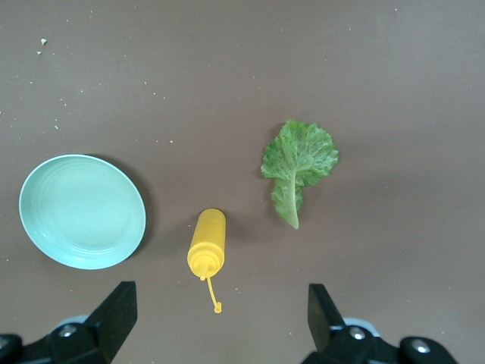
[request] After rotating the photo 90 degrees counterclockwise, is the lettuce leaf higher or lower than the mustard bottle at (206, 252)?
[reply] higher
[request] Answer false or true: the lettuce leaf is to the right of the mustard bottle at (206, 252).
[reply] true
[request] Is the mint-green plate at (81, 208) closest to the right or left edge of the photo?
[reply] left
